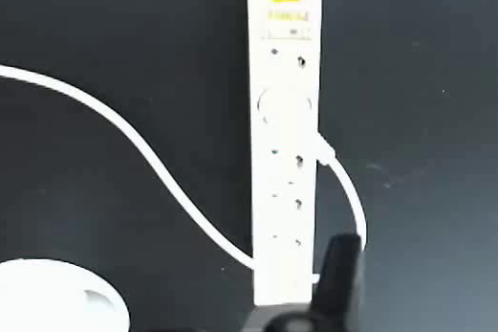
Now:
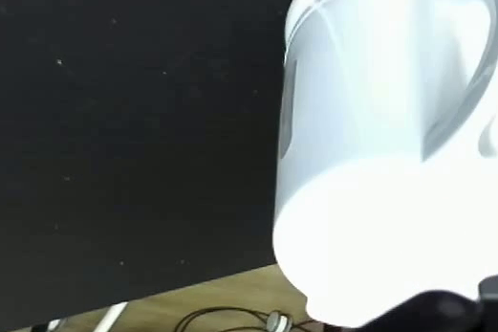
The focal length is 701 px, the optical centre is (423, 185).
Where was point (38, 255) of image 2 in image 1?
out of view
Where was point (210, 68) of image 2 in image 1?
out of view
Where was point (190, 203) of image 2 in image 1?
out of view
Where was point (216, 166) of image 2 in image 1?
out of view
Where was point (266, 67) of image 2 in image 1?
out of view
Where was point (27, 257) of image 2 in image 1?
out of view
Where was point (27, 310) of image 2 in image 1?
out of view
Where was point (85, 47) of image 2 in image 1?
out of view
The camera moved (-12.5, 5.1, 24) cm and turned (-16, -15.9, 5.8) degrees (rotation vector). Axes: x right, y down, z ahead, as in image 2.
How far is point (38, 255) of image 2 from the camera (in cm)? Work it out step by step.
Same point in image 1: out of view, so can't triangulate
Depth ~ 61.8 cm
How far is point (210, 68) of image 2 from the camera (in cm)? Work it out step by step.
Same point in image 1: out of view, so can't triangulate
Depth ~ 47.4 cm
